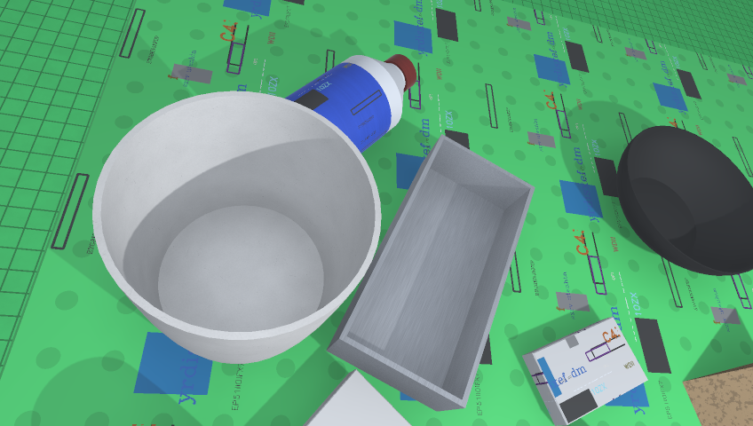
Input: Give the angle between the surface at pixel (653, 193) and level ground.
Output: 0 degrees
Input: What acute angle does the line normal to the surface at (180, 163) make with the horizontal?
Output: 2 degrees
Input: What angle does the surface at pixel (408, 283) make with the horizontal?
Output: 0 degrees
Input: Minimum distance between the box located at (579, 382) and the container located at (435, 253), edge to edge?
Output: 0.047 metres
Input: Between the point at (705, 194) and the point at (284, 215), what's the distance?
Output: 0.410 metres
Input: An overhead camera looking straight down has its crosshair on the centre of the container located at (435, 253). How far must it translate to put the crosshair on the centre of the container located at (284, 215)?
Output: 0.133 metres
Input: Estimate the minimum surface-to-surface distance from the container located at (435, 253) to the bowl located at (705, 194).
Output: 0.094 metres
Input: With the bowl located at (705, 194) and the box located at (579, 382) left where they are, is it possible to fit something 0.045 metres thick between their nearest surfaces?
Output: yes
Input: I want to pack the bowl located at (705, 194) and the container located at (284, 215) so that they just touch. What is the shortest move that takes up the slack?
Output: 0.253 metres
